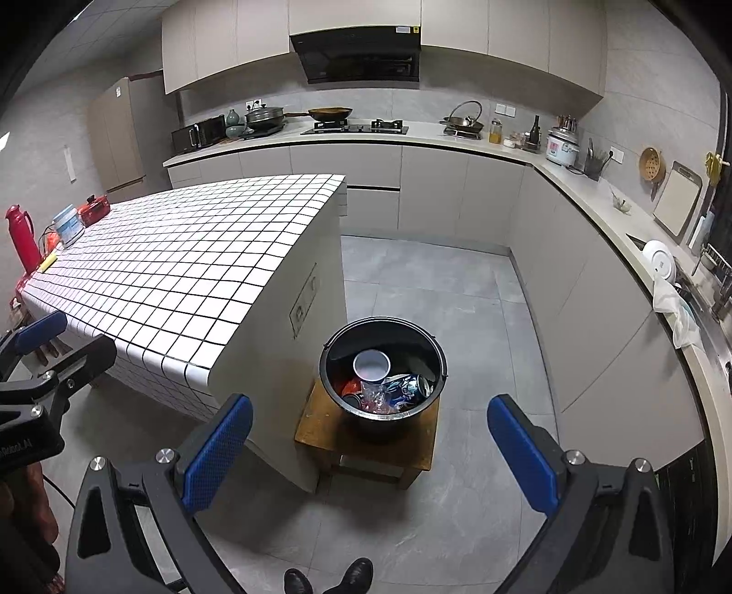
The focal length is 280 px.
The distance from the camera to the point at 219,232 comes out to 1.7 feet.
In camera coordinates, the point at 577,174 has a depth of 4.3 feet.
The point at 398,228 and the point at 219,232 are 5.4 feet apart.
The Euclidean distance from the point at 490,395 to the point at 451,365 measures 0.8 feet.
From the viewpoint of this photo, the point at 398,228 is 6.6 feet away.
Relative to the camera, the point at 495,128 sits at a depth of 5.0 feet.
